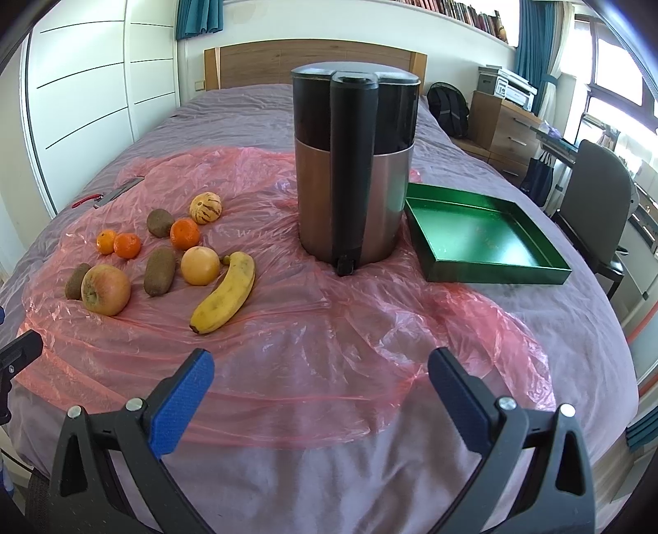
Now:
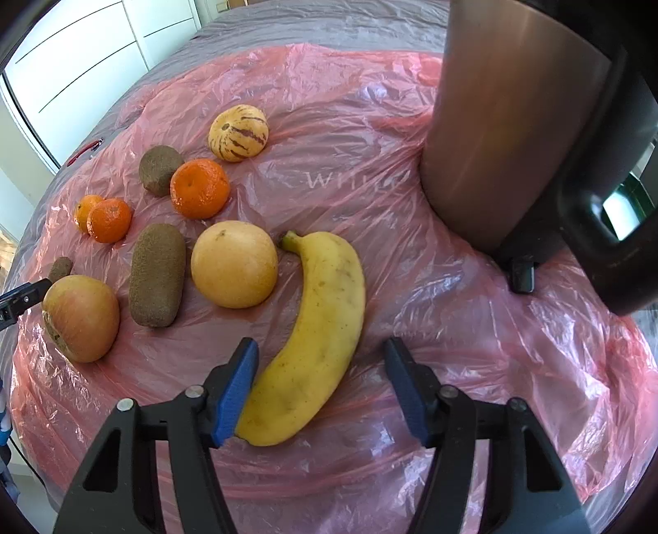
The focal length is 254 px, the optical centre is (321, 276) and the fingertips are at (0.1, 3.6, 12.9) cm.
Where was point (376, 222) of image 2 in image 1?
[266, 250]
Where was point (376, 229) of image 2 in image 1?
[265, 252]
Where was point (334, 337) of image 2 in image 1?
[236, 283]
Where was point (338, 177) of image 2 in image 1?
[252, 232]
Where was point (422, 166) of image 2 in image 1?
[298, 225]
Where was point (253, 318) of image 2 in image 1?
[206, 287]
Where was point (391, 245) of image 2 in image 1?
[271, 258]
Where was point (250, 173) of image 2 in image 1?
[210, 230]
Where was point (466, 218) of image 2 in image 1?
[315, 246]
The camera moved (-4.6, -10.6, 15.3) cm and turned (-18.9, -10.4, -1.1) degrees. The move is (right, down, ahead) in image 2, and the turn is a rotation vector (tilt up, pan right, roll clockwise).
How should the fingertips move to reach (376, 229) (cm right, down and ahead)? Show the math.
Match in image 1: (265, 252)
Lens distortion: small
With the camera's turn undone = (265, 252) rotated by (18.9, 10.4, 1.1) degrees = (311, 162)
Parallax in y = 162 − 229 = -67 px
Pixels from centre = 162 − 276 = -114 px
Depth = (focal length × move down − pixels from centre × move ahead) / parallax = (254 × (-10.6) − (-114) × 15.3) / (-67) = (-2692.4 − (-1744.2)) / (-67) = -948.2 / (-67) = 14.2 cm
Right of the camera = (x − centre x) × depth / focal length = (376 − 321) × 14.2 / 254 = 3.1 cm
Down from the camera = (y − centre y) × depth / focal length = (229 − 276) × 14.2 / 254 = -2.6 cm
Offset = (right, down, depth) − fingertips = (3.1, -2.6, 14.2) − (0.1, 3.6, 12.9) = (3.0, -6.2, 1.3) cm
Is that point where the fingertips would close? no
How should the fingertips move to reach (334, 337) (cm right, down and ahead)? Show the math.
Match in image 1: (236, 283)
Lens distortion: small
With the camera's turn undone = (236, 283) rotated by (18.9, 10.4, 1.1) degrees = (283, 197)
Parallax in y = 197 − 337 = -140 px
Pixels from centre = 197 − 276 = -79 px
Depth = (focal length × move down − pixels from centre × move ahead) / parallax = (254 × (-10.6) − (-79) × 15.3) / (-140) = (-2692.4 − (-1208.7)) / (-140) = -1483.7 / (-140) = 10.6 cm
Right of the camera = (x − centre x) × depth / focal length = (334 − 321) × 10.6 / 254 = 0.5 cm
Down from the camera = (y − centre y) × depth / focal length = (337 − 276) × 10.6 / 254 = 2.5 cm
Offset = (right, down, depth) − fingertips = (0.5, 2.5, 10.6) − (0.1, 3.6, 12.9) = (0.4, -1.1, -2.3) cm
Is that point where the fingertips would close? maybe
